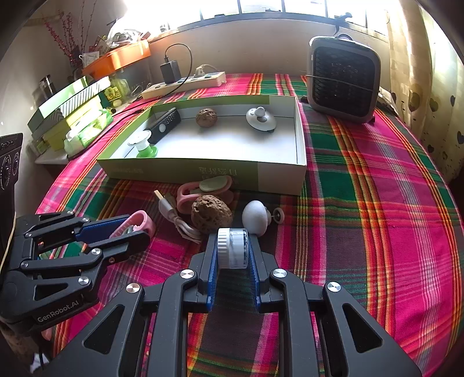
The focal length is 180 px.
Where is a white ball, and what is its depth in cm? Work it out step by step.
Position in the image: (255, 215)
Endpoints: (243, 211), (268, 224)
Span in pixels = √((268 − 243)² + (224 − 211)²) = 28 px
Real span ≈ 1.9 cm
Distance from the camera = focal length × real span / span in pixels = 180 × 1.9 / 28 = 12.2 cm
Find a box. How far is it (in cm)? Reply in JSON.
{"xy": [261, 161], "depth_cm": 12.7}
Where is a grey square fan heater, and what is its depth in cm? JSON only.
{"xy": [344, 68], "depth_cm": 16.1}
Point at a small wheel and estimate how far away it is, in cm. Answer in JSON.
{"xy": [277, 214], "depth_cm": 13.9}
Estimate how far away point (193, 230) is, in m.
0.12
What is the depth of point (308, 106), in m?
0.25
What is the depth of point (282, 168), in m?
0.13
